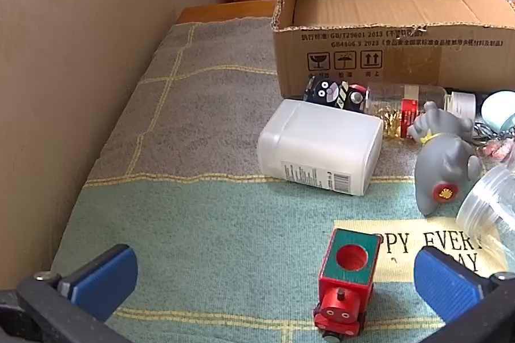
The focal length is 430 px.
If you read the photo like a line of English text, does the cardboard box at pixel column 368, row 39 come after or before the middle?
After.
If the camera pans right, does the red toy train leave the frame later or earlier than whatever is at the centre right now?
Later.
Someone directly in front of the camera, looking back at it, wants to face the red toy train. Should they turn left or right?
Left.
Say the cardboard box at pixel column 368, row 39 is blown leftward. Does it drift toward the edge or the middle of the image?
The middle.
